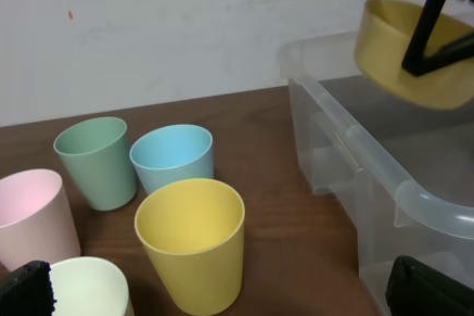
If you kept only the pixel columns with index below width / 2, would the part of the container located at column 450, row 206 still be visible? no
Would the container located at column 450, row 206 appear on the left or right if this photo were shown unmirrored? right
